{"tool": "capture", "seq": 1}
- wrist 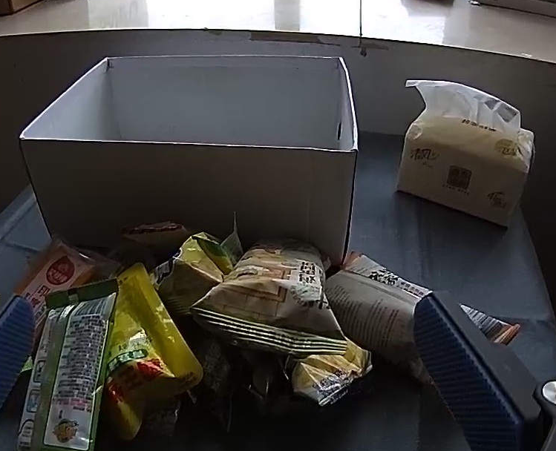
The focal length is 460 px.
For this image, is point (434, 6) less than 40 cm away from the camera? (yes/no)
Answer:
no
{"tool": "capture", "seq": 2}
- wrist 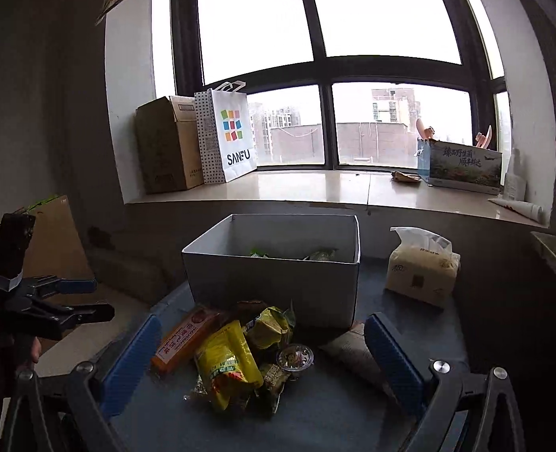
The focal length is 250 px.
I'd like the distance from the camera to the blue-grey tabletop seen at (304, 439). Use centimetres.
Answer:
18.9 cm
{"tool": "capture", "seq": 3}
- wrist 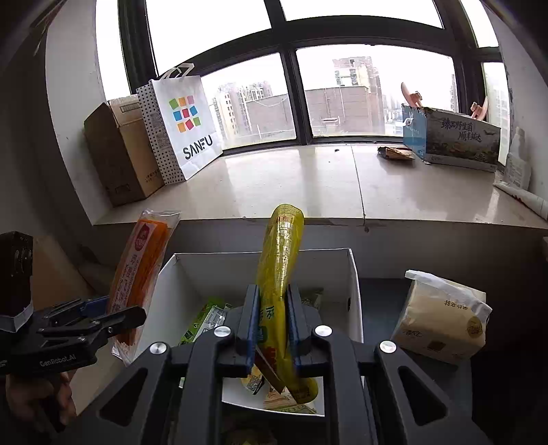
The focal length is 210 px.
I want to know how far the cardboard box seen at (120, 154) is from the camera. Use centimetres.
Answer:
54.2 cm
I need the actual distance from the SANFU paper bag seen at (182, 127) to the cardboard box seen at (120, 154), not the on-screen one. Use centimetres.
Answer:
24.5 cm
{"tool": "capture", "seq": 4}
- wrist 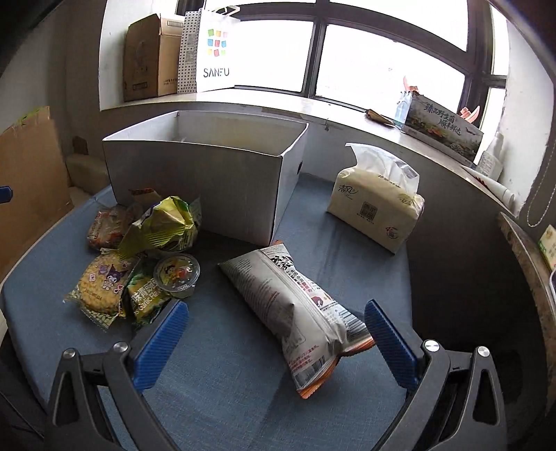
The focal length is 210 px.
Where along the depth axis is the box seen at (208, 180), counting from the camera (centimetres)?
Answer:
22.5 cm
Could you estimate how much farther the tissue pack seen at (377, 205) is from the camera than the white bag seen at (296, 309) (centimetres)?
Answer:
12.7 cm
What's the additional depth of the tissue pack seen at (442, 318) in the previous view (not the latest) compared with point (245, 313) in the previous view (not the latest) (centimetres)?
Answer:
8.8 cm
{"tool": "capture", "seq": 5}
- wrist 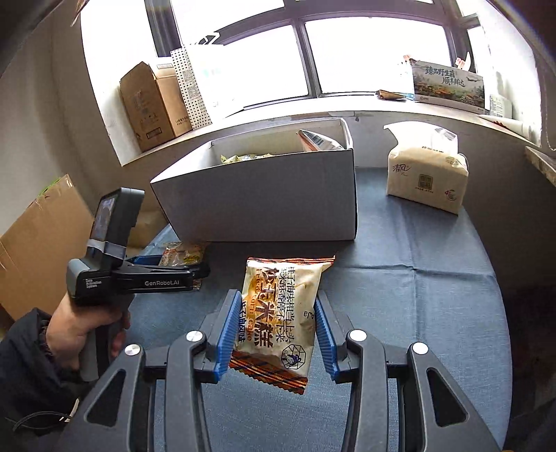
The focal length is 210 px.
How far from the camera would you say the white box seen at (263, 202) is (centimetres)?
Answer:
25.6 cm
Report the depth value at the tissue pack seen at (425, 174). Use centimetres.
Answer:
25.0 cm
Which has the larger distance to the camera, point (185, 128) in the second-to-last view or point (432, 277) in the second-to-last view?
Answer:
point (432, 277) in the second-to-last view
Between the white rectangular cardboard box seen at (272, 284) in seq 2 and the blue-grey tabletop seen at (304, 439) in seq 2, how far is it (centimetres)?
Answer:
22.6 cm
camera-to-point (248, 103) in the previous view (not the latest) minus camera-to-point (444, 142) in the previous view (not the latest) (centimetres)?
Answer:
-7.2 cm
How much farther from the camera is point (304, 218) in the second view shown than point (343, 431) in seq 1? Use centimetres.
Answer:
23.9 cm
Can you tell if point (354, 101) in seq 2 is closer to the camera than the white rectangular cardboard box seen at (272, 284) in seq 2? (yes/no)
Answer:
no
